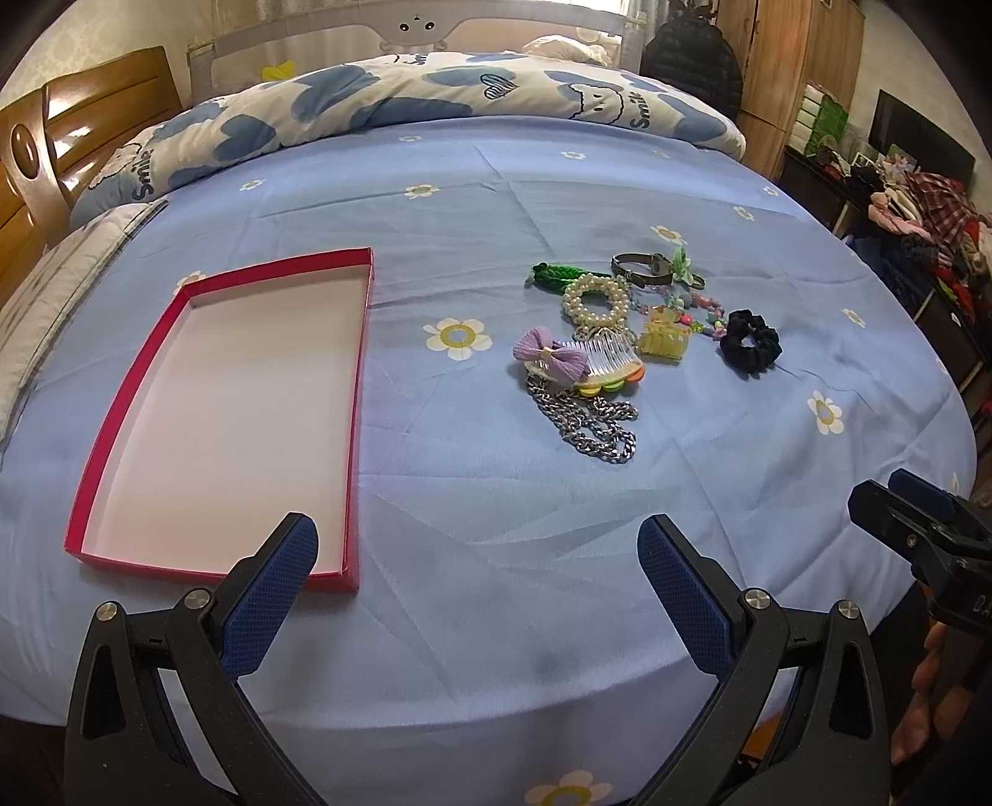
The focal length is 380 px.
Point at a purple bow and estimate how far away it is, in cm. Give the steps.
Location: (566, 362)
Opposite edges: (521, 338), (586, 372)
Apparent size = sqrt((586 - 521)**2 + (372 - 338)**2) = 73 px
True size ~ 4.9 cm
Distance = focal length * true size / apparent size = 380 * 4.9 / 73 = 25.5 cm
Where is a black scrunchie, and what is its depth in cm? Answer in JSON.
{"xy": [742, 323], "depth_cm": 27.2}
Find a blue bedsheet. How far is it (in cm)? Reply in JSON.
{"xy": [504, 659], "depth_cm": 14.4}
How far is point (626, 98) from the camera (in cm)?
70.8
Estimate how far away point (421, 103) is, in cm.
64.6
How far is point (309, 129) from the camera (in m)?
0.628
